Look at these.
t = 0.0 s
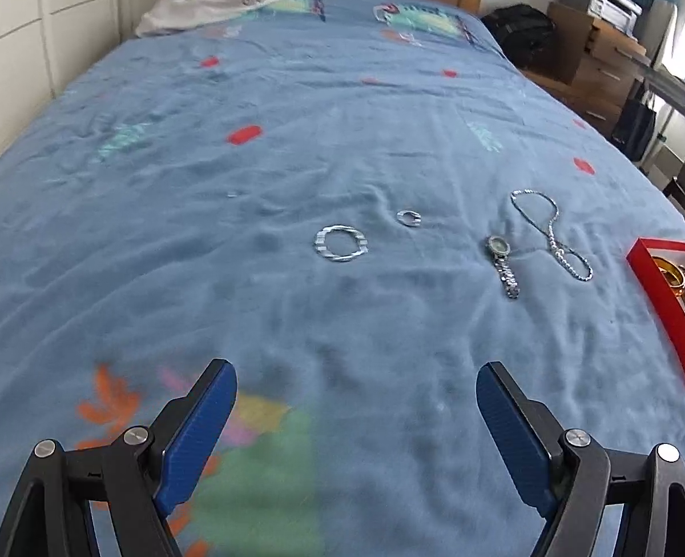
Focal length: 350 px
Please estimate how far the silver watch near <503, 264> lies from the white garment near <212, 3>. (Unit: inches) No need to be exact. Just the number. 50
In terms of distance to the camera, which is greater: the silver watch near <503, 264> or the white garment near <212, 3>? white garment
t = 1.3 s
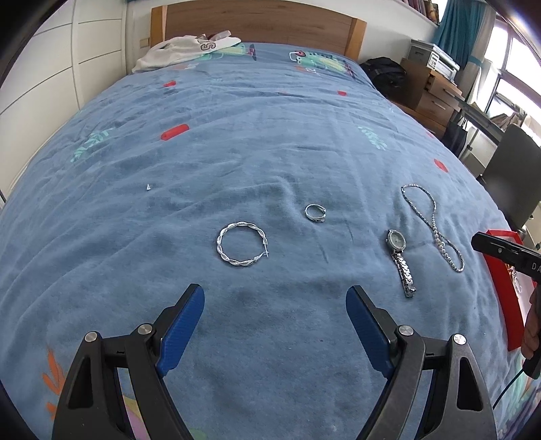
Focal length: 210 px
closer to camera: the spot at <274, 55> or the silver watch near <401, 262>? silver watch near <401, 262>
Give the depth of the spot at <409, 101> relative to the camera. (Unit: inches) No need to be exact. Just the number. 47
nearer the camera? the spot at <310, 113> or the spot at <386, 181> spot at <386, 181>
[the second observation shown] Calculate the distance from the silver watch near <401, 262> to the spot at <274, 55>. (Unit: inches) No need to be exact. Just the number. 46
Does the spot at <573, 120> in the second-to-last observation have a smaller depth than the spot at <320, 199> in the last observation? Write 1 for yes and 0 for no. 0
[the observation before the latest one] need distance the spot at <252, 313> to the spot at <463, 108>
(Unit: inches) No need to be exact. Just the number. 21
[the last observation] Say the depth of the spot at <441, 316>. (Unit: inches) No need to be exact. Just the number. 6
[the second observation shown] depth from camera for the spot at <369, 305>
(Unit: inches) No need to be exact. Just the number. 3
